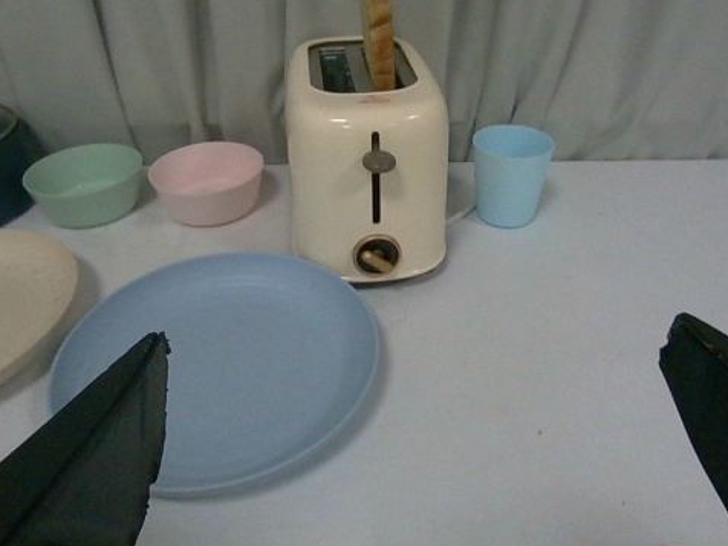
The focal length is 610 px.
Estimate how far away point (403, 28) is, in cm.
61.6
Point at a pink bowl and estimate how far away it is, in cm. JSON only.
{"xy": [216, 199], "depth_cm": 59.7}
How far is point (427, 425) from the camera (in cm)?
40.2
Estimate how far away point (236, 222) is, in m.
0.62
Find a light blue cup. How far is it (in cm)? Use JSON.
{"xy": [505, 185], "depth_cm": 57.5}
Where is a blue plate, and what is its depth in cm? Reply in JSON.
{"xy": [271, 334], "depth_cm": 47.6}
